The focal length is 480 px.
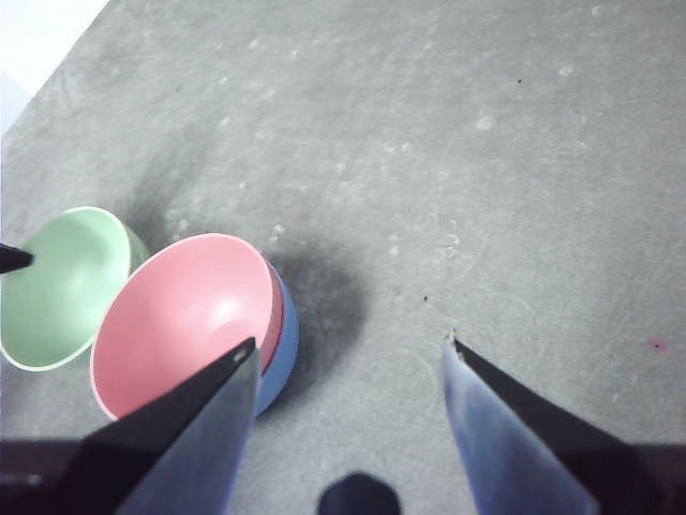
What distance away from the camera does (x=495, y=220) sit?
0.40 meters

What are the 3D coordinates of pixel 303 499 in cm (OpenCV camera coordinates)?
(-3.4, 17.4, 34.7)

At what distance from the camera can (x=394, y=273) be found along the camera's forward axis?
41.0 cm

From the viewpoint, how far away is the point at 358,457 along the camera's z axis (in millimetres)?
348

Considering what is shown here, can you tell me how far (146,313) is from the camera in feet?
1.31

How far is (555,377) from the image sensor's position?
1.075 ft

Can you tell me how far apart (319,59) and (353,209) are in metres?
0.24

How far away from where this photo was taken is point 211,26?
2.368 ft

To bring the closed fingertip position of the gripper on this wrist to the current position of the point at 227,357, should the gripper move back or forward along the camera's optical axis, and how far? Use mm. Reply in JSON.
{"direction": "back", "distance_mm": 21}

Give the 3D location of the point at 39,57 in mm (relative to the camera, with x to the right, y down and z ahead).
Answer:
(-535, -340, 828)

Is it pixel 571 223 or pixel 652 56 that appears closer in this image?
pixel 571 223

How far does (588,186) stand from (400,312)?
18.1 centimetres

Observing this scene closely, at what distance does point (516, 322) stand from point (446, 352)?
0.810 ft

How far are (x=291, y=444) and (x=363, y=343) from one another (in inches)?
3.70

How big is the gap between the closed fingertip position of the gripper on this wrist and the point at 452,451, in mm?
232

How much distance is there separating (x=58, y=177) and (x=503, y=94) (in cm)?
58.4

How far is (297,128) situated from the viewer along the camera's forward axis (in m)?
0.55

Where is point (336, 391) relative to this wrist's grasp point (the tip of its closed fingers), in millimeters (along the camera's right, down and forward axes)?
(-12, 79, 243)

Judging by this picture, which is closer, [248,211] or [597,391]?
[597,391]

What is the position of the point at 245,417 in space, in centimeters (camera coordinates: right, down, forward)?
(-2.5, 3.8, 11.5)

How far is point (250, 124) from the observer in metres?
0.58

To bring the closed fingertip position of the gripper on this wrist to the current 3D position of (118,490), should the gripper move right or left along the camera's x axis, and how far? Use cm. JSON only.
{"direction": "left", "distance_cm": 3.1}

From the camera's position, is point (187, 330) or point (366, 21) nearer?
point (187, 330)

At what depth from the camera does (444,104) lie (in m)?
0.48

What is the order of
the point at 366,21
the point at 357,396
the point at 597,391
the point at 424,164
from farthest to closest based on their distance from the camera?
the point at 366,21 > the point at 424,164 > the point at 357,396 > the point at 597,391

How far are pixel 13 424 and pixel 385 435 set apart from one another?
0.39m

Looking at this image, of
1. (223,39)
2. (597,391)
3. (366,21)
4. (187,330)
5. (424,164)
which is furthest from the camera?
(223,39)
